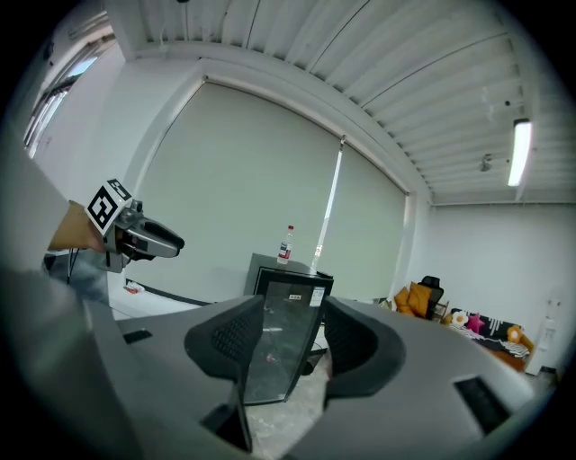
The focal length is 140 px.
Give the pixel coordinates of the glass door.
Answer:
(292,305)

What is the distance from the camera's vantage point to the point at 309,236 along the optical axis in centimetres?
135.7

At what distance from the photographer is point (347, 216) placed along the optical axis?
5.035ft

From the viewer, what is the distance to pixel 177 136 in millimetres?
830

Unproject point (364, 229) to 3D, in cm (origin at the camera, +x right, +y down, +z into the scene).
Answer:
(95.6, -1.9, 165.6)

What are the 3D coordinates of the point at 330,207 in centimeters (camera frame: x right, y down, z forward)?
(43.2, -26.1, 143.5)

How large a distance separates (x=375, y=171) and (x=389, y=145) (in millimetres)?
438

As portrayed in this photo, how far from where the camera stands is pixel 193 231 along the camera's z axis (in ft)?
3.14

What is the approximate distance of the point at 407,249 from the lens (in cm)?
196.7

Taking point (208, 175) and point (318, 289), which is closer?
point (318, 289)

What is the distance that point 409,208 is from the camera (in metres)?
2.07

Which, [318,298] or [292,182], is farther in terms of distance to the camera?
[292,182]

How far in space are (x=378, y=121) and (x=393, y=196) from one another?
1220mm

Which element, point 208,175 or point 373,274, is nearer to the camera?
point 208,175

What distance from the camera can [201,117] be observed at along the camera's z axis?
0.89 metres

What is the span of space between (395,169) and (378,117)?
33.51 inches

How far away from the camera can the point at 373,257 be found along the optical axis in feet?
5.79

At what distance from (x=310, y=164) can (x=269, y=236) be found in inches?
33.63
